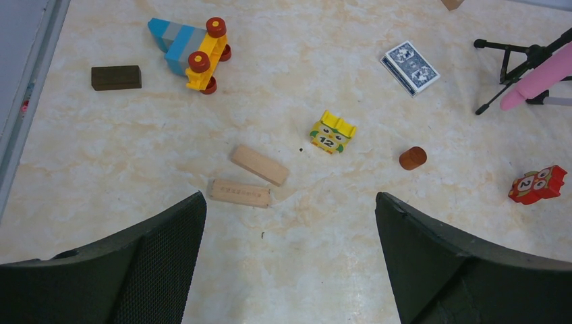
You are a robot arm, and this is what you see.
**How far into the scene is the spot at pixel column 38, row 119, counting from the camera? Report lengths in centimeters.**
37.2 cm

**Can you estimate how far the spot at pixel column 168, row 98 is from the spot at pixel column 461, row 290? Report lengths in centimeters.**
42.6 cm

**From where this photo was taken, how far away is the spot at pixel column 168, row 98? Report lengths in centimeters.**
41.7 cm

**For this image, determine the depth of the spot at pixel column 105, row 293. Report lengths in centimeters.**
6.8 cm

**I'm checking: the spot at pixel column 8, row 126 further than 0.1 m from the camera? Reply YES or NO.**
YES

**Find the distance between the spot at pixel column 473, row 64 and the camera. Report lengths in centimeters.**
56.2 cm

